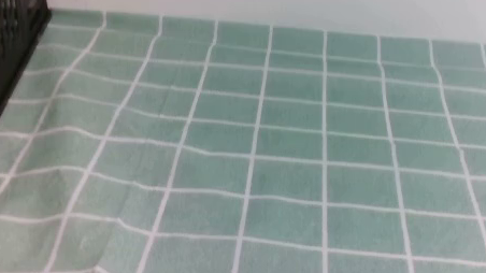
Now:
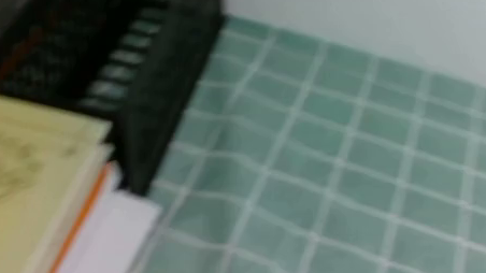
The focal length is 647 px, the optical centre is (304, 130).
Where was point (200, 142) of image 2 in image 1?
[26, 127]
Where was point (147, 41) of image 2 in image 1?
out of view
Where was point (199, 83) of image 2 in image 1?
[23, 73]
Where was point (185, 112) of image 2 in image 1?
[7, 102]
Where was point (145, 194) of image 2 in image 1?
out of view
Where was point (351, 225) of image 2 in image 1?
[208, 170]
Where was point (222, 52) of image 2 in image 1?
[48, 42]
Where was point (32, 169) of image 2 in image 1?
out of view
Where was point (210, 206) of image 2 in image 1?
[40, 182]
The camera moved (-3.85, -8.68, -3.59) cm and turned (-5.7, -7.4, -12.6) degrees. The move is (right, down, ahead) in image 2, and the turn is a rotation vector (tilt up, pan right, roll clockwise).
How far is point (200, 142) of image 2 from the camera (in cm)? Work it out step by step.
Match in image 1: (26, 127)
Lens distortion: small
Without the rotation = (26, 127) rotated by (5.7, 7.4, 12.6) degrees = (131, 15)
Disparity in y = 15 - 142 = -127 px
Pixels from centre = 15 - 130 = -115 px
Depth = (focal length * move down - pixels from centre * move ahead) / disparity = (647 * (-8.68) - (-115) * (-3.59)) / (-127) = (-5615.96 - 412.85) / (-127) = -6028.81 / (-127) = 47.5 cm
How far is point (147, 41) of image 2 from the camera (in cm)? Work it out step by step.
Match in image 1: out of view, so can't triangulate
Estimated depth: about 55.7 cm
